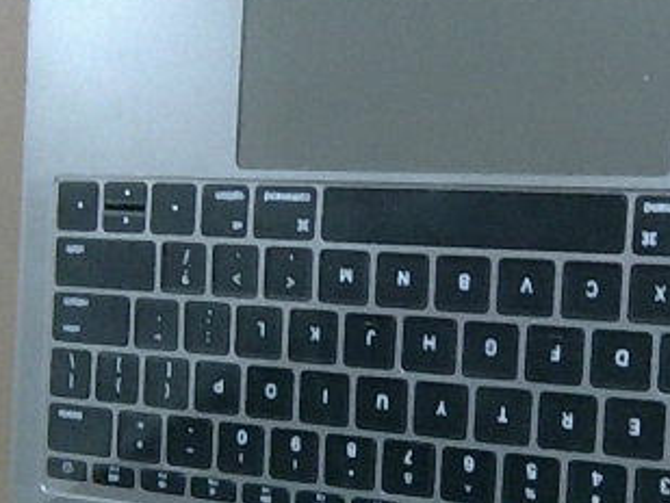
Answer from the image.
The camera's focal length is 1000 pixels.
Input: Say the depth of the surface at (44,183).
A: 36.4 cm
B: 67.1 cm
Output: A
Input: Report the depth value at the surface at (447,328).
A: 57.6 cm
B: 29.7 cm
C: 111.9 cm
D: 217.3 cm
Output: B
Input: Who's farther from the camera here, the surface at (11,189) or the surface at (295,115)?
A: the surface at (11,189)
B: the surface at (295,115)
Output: A
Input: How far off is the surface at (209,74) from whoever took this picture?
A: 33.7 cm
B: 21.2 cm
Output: A
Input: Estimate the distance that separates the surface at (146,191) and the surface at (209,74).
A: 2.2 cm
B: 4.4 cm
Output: B
